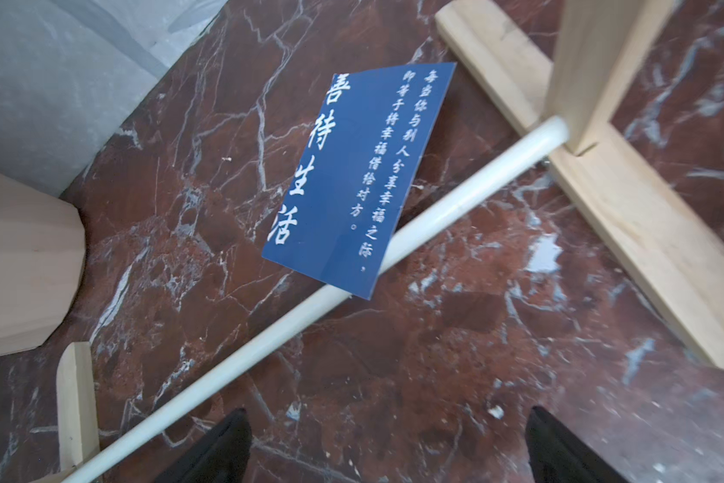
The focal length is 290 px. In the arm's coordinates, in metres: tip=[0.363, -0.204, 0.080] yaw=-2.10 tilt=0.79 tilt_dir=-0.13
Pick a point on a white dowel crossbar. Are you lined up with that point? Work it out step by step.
White dowel crossbar: at (549, 135)
Where the gripper would land if it went straight down: (434, 386)
Offset right in the picture ≈ 0.067 m
Offset up in the picture ≈ 0.112 m
Picture right, in the arm's axes = (cos(yaw), sin(yaw)) = (cos(-2.10), sin(-2.10)) = (-0.505, -0.863)
Picture up, in the arm's axes = (-sin(yaw), cos(yaw)) = (0.863, -0.505)
Move = offset right × picture right + offset up × picture up = 0.067 × (-0.505, -0.863) + 0.112 × (0.863, -0.505) = (0.063, -0.114) m
Target = tip + move = (0.363, -0.204) + (0.063, -0.114) = (0.426, -0.318) m
Distance to move = √(0.063² + (-0.114)²) = 0.130 m
Lined up (within 0.02 m)? 0.130 ≥ 0.02, so no
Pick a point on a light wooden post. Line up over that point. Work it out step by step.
Light wooden post: at (695, 281)
Where the gripper would land if it went straight down: (434, 386)
Offset right in the picture ≈ 0.114 m
Offset up in the picture ≈ 0.046 m
Picture right, in the arm's axes = (cos(yaw), sin(yaw)) = (cos(-2.10), sin(-2.10)) = (-0.505, -0.863)
Picture up, in the arm's axes = (-sin(yaw), cos(yaw)) = (0.863, -0.505)
Move = offset right × picture right + offset up × picture up = 0.114 × (-0.505, -0.863) + 0.046 × (0.863, -0.505) = (-0.018, -0.122) m
Target = tip + move = (0.363, -0.204) + (-0.018, -0.122) = (0.345, -0.326) m
Distance to move = √((-0.018)² + (-0.122)²) = 0.123 m
Already lined up (within 0.02 m)? 0.123 ≥ 0.02, so no
